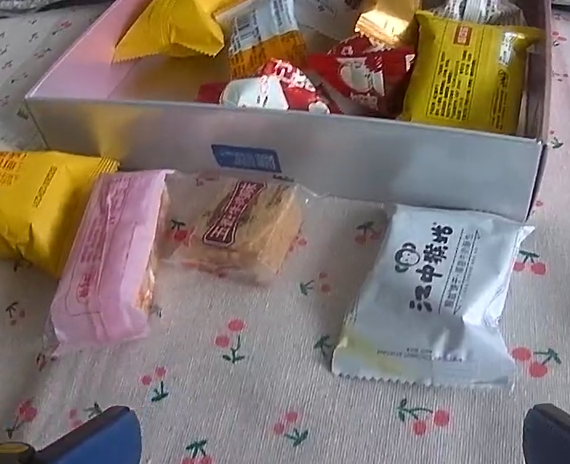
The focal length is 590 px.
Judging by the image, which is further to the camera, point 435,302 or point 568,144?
point 568,144

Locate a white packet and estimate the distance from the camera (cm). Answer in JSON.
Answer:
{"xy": [433, 297], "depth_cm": 19.7}

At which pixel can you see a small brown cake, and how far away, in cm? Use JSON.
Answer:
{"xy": [245, 229], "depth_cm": 22.8}

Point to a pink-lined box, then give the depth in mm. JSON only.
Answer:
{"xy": [305, 145], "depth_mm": 244}

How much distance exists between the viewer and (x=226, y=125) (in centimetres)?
25.0

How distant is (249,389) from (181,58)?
9.12 inches

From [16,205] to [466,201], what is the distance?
0.198 m

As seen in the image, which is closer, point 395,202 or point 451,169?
point 451,169

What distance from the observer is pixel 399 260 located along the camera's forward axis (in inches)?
8.33

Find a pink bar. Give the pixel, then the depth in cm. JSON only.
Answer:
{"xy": [113, 257], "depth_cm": 21.9}

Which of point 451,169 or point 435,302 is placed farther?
point 451,169

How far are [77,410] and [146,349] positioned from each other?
3.6cm

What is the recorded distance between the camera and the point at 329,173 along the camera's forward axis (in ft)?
0.827

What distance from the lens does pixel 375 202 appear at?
0.842 feet

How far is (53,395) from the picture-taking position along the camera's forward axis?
214mm

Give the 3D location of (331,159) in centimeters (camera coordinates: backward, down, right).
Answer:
(-24.6, -3.0, 1.9)

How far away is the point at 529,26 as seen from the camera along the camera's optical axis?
0.300 meters

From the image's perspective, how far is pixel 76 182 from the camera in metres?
0.273

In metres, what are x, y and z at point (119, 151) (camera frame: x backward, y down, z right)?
(-0.288, -0.041, -0.082)

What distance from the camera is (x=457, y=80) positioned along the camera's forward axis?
0.838 feet

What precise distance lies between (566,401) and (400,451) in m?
0.060
